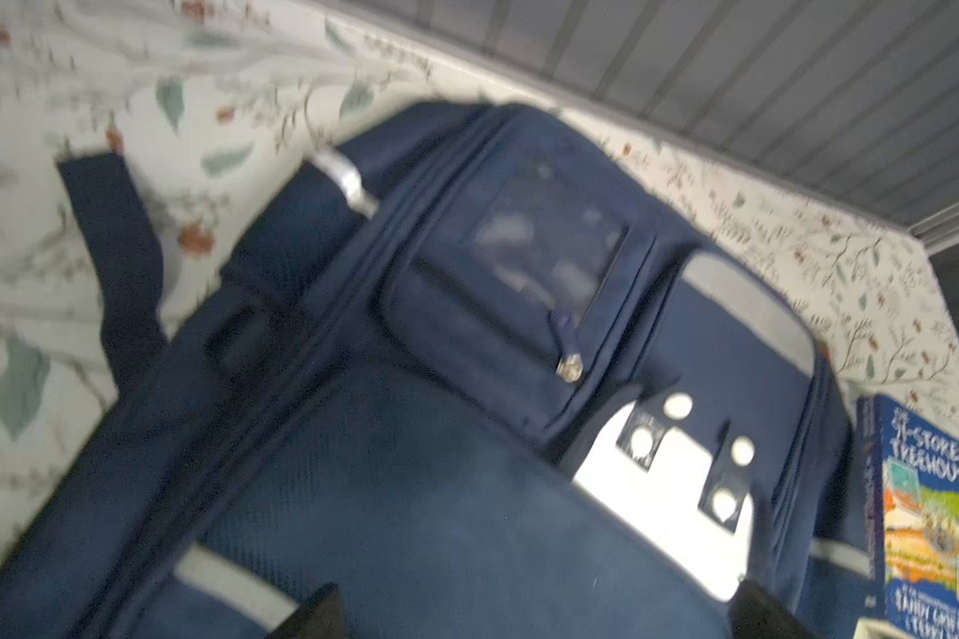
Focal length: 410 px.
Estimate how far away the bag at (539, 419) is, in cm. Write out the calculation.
Physical span ≈ 41.2 cm
Edge pixels: (104, 418), (848, 421)
Apparent span = sqrt((848 - 104)^2 + (421 - 418)^2) = 744 px
Distance from the camera = focal length * physical span / apparent span = 410 * 41.2 / 744 = 22.7 cm
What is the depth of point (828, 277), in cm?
46.5
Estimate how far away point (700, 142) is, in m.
0.469
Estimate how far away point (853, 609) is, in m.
0.246
